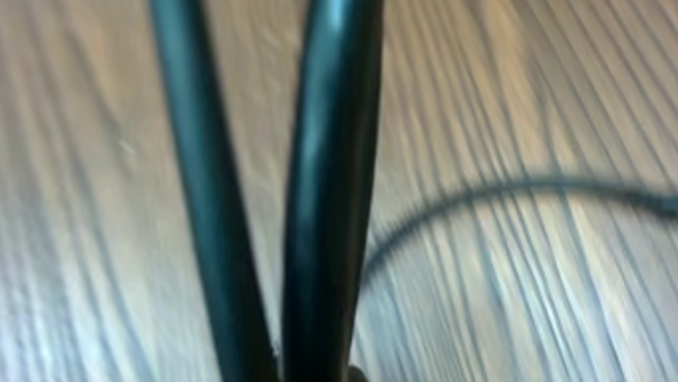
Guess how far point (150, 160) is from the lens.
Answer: 0.257 m or so.
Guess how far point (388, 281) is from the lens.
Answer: 0.228 m or so.
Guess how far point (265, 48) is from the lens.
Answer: 0.260 m or so.
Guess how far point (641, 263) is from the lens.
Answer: 0.214 m or so.
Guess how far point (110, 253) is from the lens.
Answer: 0.250 m or so.
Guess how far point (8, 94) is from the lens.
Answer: 0.278 m or so.
